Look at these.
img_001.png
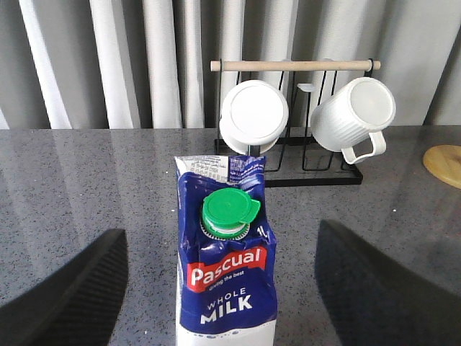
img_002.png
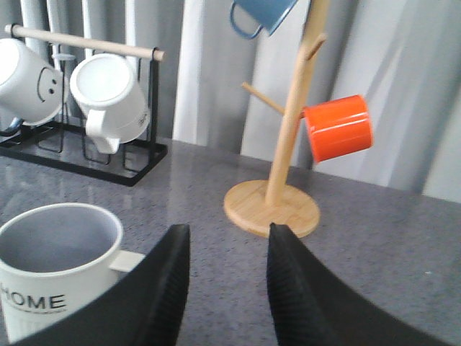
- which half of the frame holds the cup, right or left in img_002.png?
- left
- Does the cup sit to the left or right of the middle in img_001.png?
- right
